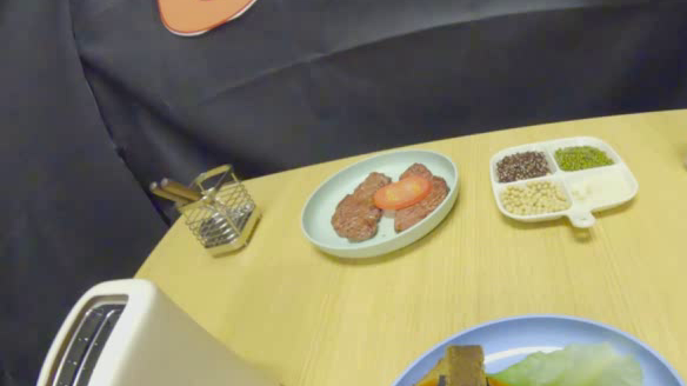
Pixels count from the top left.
Tell me the distance from the camera to the spot at (219, 380). Answer in mm. Answer in a sentence. The spot at (219, 380) sits about 200 millimeters away.
Which is the more distant of the spot at (324, 166) and the spot at (432, 298)? Answer in a sentence. The spot at (324, 166) is the more distant one.
Looking at this photo, what's the depth of the spot at (624, 243), in mm? Tell me briefly. Close to 261 millimeters.
From where this photo was taken, how far away is the spot at (302, 85), in mm? Tell me briefly. 706 millimeters.
Kindly provide the distance between the spot at (432, 298) and the spot at (302, 85). Answer in mm. Answer in a sentence. That's roughly 548 millimeters.
